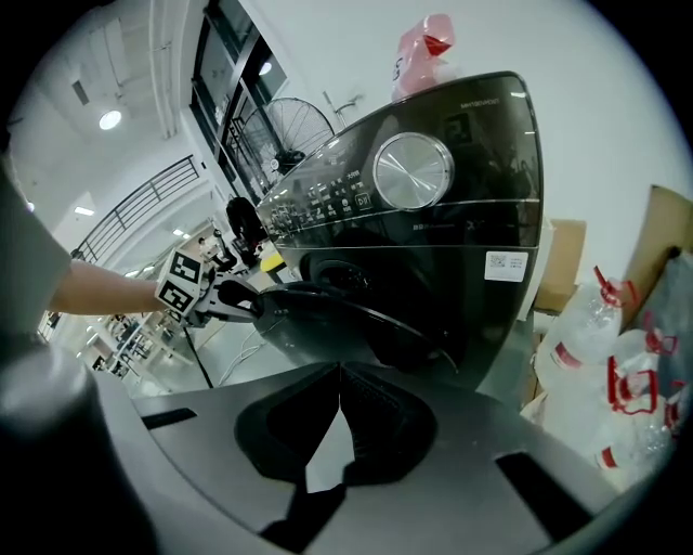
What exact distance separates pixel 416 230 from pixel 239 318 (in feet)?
1.063

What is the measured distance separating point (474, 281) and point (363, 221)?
0.140 m

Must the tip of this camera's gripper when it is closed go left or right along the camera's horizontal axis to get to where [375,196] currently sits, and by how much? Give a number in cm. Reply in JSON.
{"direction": "right", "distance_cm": 4.1}

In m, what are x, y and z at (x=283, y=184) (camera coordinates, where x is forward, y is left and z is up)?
(0.243, 0.100, 0.164)

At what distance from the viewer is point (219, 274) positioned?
0.291m

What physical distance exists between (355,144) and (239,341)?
1.798 metres

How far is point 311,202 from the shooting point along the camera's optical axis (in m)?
0.223

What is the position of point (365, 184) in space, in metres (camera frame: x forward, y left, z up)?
(0.153, -0.024, 0.100)

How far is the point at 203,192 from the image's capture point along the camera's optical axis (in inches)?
122.61

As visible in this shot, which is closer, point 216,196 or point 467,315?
point 467,315

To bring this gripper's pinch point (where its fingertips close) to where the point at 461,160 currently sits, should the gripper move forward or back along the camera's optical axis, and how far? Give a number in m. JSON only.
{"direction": "back", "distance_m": 0.018}

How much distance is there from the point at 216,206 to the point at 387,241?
5210mm

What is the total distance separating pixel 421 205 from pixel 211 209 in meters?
5.285

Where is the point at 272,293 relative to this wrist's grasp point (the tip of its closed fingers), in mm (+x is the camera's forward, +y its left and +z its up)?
(127, 98, 36)

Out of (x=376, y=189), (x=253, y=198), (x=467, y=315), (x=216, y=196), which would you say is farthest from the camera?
(x=216, y=196)

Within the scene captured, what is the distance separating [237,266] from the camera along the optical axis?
3239mm

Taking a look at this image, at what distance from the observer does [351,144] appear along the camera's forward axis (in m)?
0.133

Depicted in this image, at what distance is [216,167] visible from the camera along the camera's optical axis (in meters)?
2.738

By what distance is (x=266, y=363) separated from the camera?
42.06 inches

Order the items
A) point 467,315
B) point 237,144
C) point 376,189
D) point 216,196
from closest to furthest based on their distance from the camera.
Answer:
point 376,189, point 467,315, point 237,144, point 216,196

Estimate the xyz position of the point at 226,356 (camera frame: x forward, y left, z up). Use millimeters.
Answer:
(1313, 1126, -725)

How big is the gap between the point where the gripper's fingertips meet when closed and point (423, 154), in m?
0.160

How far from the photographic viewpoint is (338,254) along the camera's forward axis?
10.41 inches

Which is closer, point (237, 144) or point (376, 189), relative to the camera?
point (376, 189)

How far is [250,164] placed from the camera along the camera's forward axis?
2.058 m

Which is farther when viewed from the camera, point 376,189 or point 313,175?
point 313,175

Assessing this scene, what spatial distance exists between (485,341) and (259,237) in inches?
132.07
